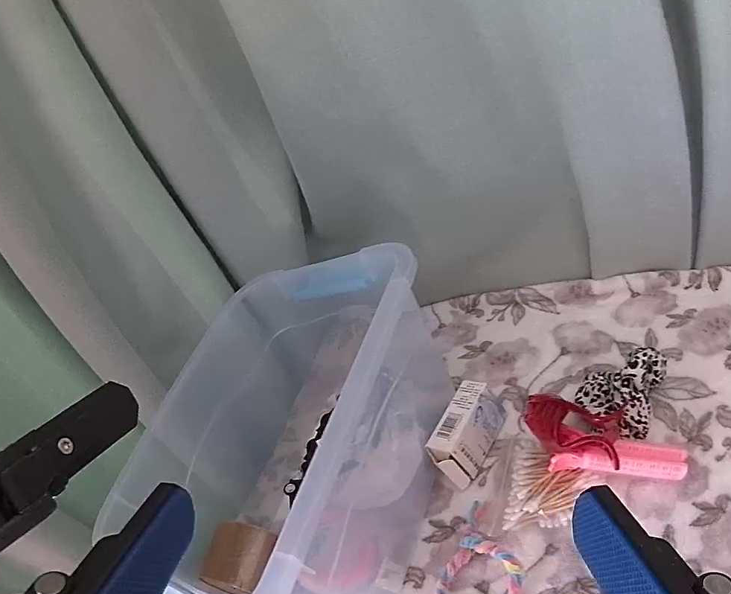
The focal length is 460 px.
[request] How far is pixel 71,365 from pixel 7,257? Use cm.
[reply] Roughly 14.5 centimetres
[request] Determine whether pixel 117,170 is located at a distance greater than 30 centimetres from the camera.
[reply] Yes
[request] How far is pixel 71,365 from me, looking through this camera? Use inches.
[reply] Roughly 15.7 inches
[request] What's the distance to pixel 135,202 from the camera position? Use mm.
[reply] Roughly 389 millimetres
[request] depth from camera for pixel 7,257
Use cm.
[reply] Roughly 29.8 centimetres
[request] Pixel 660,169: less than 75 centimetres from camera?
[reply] Yes
